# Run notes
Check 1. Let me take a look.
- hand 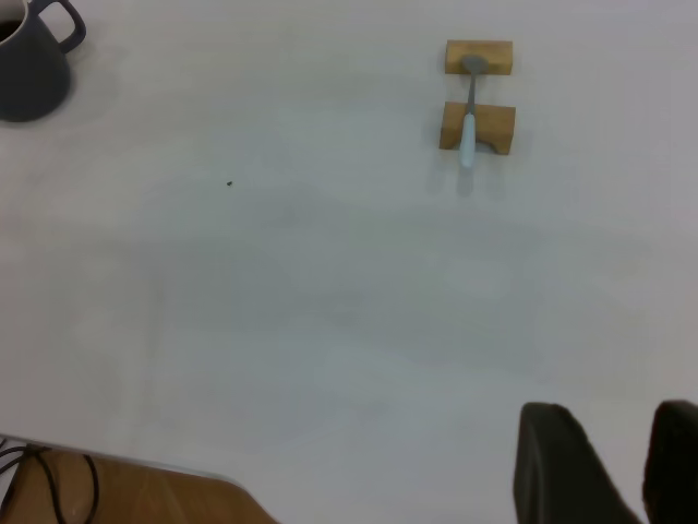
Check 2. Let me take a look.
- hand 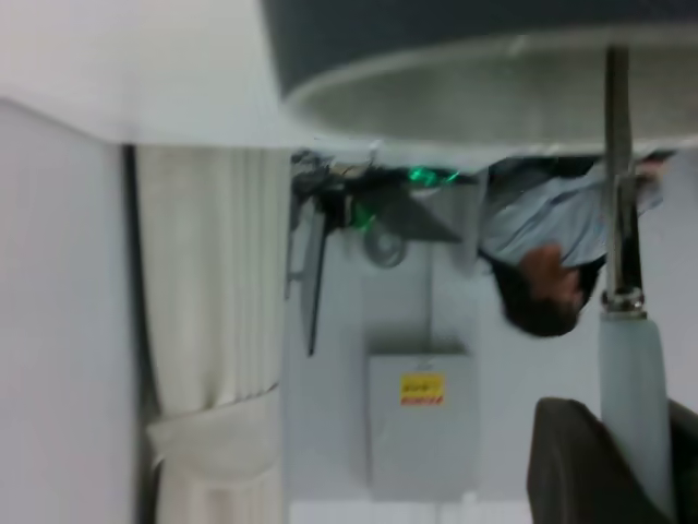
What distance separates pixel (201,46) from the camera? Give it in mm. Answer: 391
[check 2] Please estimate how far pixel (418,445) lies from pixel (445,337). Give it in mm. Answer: 593
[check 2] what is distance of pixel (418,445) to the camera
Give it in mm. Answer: 3519
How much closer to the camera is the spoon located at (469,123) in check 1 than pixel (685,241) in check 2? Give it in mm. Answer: 2546
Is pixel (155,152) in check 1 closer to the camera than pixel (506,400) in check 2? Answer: yep
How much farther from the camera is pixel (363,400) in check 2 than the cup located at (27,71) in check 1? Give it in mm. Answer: 2940
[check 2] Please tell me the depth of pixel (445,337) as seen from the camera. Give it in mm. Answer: 3482
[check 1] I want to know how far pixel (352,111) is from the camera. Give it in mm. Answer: 606
